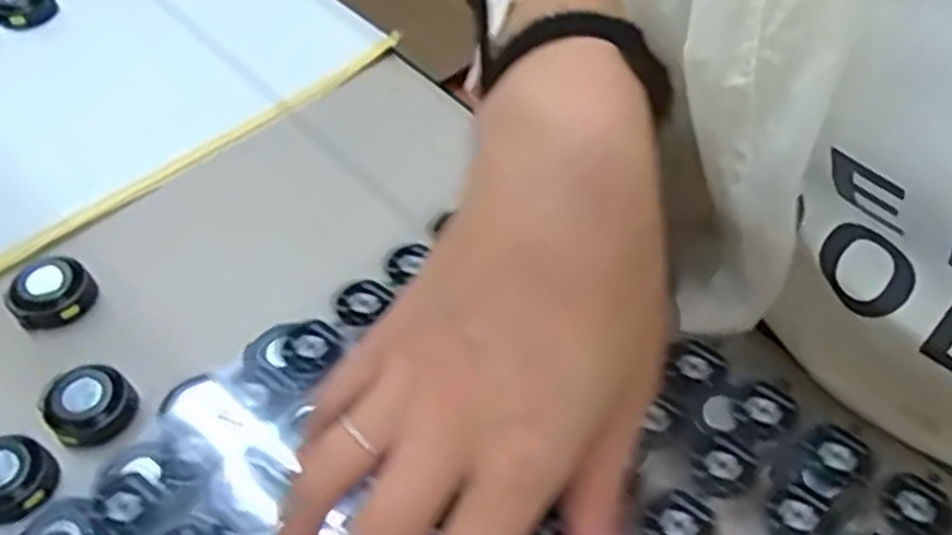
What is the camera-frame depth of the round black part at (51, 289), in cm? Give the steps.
Edge pixels: (5, 295), (99, 294)
True size parallel to the image plane ≈ 3.7 cm
Size in the image = √((99 - 5)² + (295 - 294)²) = 94 px
Focal length ≈ 800 px
Depth = focal length · true size / size in the image = 800 · 3.7 / 94 = 31.5 cm
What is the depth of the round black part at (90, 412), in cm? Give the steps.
Edge pixels: (40, 406), (139, 406)
True size parallel to the image plane ≈ 3.6 cm
Size in the image = 139 - 40 = 99 px
Depth = focal length · true size / size in the image = 800 · 3.6 / 99 = 29.1 cm
